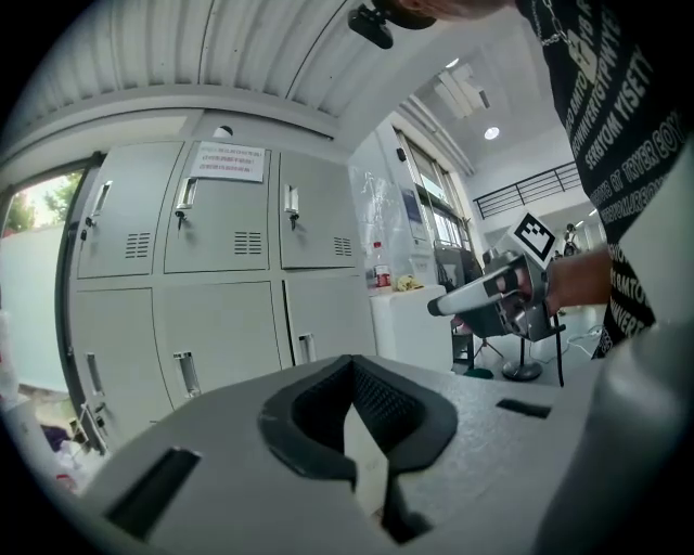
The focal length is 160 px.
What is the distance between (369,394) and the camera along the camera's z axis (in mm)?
81

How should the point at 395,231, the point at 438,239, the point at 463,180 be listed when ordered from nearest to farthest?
the point at 395,231, the point at 438,239, the point at 463,180

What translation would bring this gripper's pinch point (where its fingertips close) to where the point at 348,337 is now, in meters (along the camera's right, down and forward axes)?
(-0.008, 0.142, 0.388)

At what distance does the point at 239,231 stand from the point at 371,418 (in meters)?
0.469

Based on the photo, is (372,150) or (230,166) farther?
(372,150)

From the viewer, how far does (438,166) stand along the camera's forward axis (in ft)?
13.191

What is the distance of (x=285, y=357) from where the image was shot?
387mm

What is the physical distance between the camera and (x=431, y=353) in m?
0.670

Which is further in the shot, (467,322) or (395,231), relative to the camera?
(395,231)

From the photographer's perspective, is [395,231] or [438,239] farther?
[438,239]

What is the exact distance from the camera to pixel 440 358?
719mm

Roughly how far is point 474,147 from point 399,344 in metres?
6.702

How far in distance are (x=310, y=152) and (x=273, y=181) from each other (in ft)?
3.186

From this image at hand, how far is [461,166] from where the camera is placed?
4.262 metres

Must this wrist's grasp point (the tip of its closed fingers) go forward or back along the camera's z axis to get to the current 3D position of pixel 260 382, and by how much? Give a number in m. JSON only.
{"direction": "back", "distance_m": 0.044}

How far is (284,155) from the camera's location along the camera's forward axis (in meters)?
0.479

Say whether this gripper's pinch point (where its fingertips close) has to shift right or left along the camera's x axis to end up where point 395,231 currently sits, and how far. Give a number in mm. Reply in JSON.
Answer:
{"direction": "right", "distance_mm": 249}

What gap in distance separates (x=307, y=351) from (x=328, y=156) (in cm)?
145.8

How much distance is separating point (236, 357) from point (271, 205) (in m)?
0.418

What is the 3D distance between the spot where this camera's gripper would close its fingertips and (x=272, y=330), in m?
0.348

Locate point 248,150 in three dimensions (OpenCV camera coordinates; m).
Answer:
(-0.327, -0.414, 0.409)

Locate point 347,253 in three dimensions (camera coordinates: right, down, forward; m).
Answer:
(-0.004, -0.079, 0.560)

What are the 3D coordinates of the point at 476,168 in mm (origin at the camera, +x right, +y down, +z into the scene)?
(4500, -3795, 4275)

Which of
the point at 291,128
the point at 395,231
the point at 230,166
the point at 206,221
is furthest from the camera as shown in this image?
the point at 291,128

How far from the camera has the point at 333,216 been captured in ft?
1.809

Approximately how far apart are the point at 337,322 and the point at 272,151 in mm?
619

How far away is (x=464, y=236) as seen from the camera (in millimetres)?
3668
